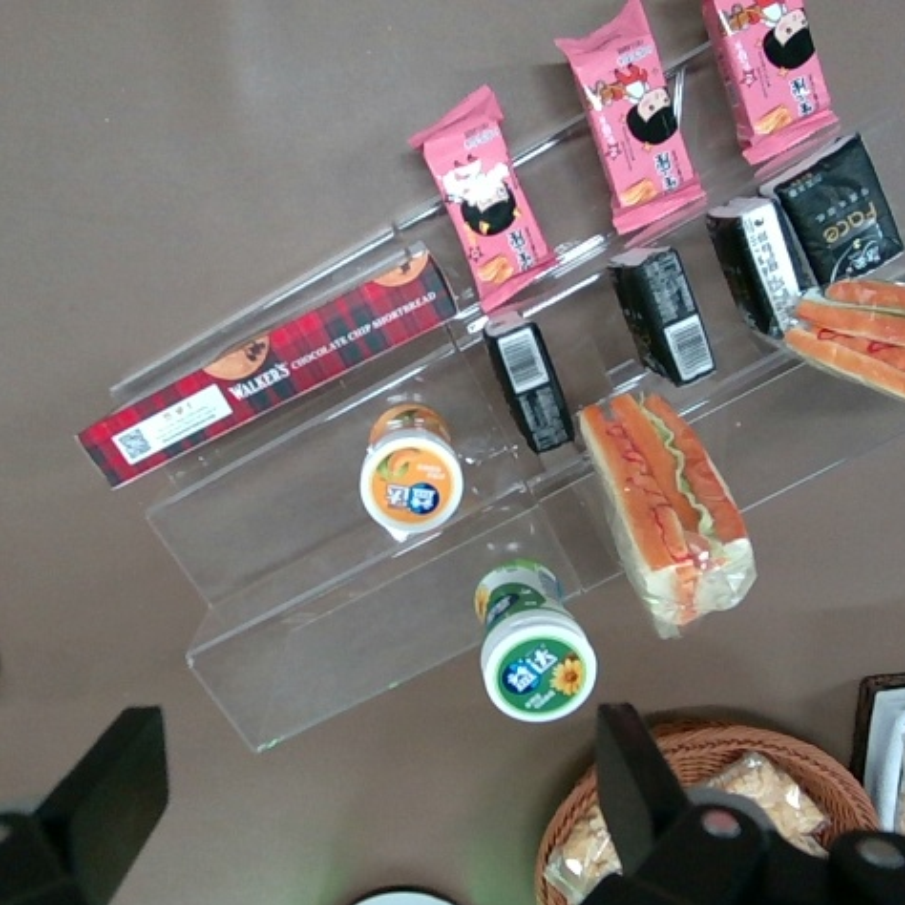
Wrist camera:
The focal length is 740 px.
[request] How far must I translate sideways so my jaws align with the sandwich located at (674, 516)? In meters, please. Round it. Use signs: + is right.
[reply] +0.12
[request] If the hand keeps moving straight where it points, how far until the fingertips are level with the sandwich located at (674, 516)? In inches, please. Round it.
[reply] 7
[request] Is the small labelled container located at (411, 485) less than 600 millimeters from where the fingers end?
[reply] yep
